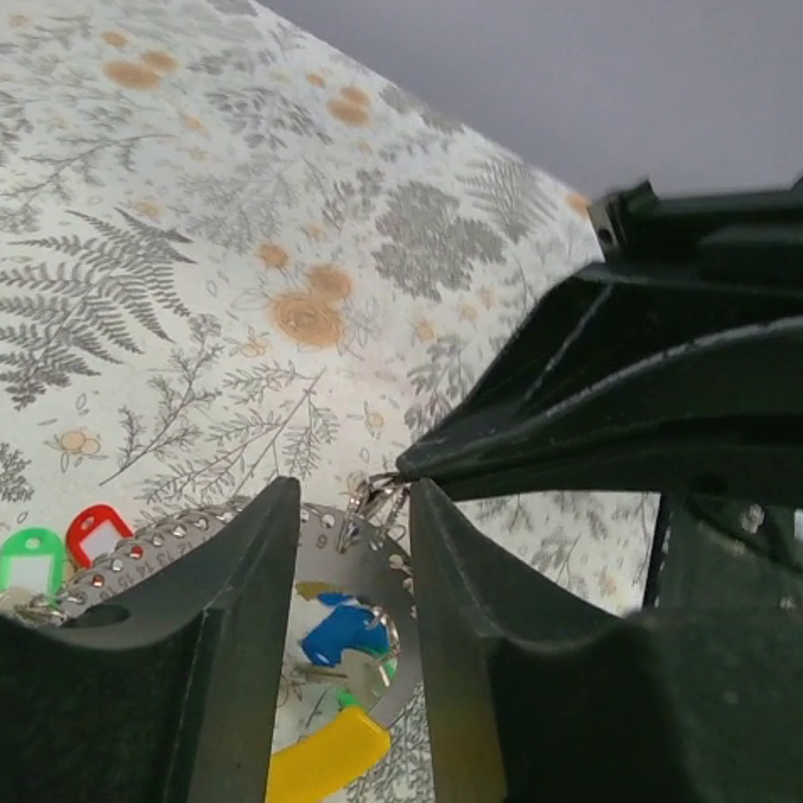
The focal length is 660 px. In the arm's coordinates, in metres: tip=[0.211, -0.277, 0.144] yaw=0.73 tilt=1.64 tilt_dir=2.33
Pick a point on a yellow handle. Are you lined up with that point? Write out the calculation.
Yellow handle: at (307, 770)
Going straight down, the gripper lands at: (225, 693)
Gap right in the picture ≈ 0.018 m
Gap up in the picture ≈ -0.037 m
Picture right, in the arm's axes = (cos(yaw), sin(yaw)) = (cos(0.73), sin(0.73)) = (0.745, 0.667)
Picture up, in the arm's axes = (-sin(yaw), cos(yaw)) = (-0.667, 0.745)
Move = gap right * picture right + gap up * picture up = 0.018 * (0.745, 0.667) + (-0.037) * (-0.667, 0.745) = (0.038, -0.016) m
Target = tip + move = (0.211, -0.277) + (0.038, -0.016) = (0.249, -0.293) m
Length of the move = sqrt(0.038^2 + (-0.016)^2) = 0.041 m
Lined up (within 0.02 m)? 0.041 >= 0.02, so no
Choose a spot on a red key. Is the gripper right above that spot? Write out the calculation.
Red key: at (98, 528)
Going straight down, the gripper lands at: (225, 693)
Gap right in the picture ≈ -0.059 m
Gap up in the picture ≈ 0.051 m
Picture right, in the arm's axes = (cos(yaw), sin(yaw)) = (cos(0.73), sin(0.73)) = (0.745, 0.667)
Picture up, in the arm's axes = (-sin(yaw), cos(yaw)) = (-0.667, 0.745)
Move = gap right * picture right + gap up * picture up = -0.059 * (0.745, 0.667) + 0.051 * (-0.667, 0.745) = (-0.078, -0.001) m
Target = tip + move = (0.211, -0.277) + (-0.078, -0.001) = (0.133, -0.278) m
Length of the move = sqrt((-0.078)^2 + (-0.001)^2) = 0.078 m
Lined up (within 0.02 m)? 0.078 >= 0.02, so no
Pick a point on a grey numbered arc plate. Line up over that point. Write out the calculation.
Grey numbered arc plate: at (368, 571)
Going straight down, the gripper lands at: (225, 693)
Gap right in the picture ≈ 0.024 m
Gap up in the picture ≈ 0.011 m
Picture right, in the arm's axes = (cos(yaw), sin(yaw)) = (cos(0.73), sin(0.73)) = (0.745, 0.667)
Picture up, in the arm's axes = (-sin(yaw), cos(yaw)) = (-0.667, 0.745)
Move = gap right * picture right + gap up * picture up = 0.024 * (0.745, 0.667) + 0.011 * (-0.667, 0.745) = (0.011, 0.024) m
Target = tip + move = (0.211, -0.277) + (0.011, 0.024) = (0.222, -0.253) m
Length of the move = sqrt(0.011^2 + 0.024^2) = 0.026 m
Already lined up (within 0.02 m)? 0.026 >= 0.02, so no
